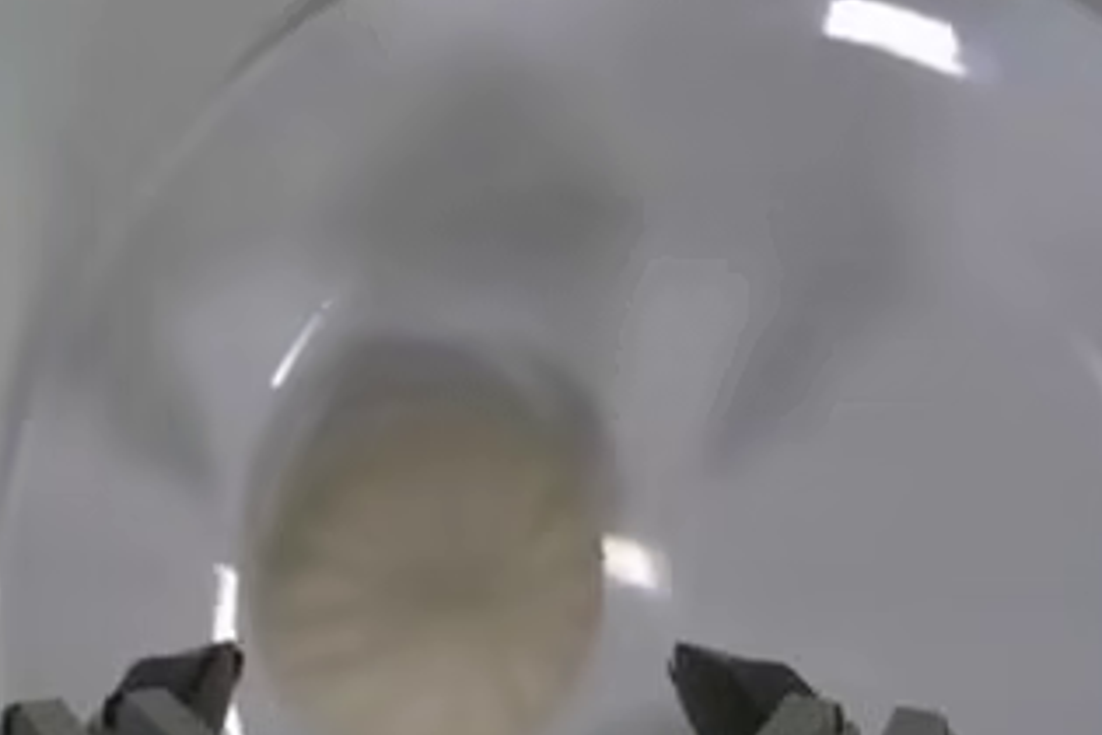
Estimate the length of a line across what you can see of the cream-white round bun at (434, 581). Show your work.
True size ≈ 8.3 cm
Opposite edges: (253, 581), (599, 581)
Size in pixels = 599 - 253 = 346 px
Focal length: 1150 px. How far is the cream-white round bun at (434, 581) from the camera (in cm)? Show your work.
Distance from the camera = focal length × true size / size in pixels = 1150 × 8.3 / 346 = 27.6 cm
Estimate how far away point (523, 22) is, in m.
0.259
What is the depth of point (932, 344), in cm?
27.6
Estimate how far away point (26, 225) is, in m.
0.270
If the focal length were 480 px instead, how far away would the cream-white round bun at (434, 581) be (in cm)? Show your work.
Distance from the camera = focal length × true size / size in pixels = 480 × 8.3 / 346 = 11.5 cm
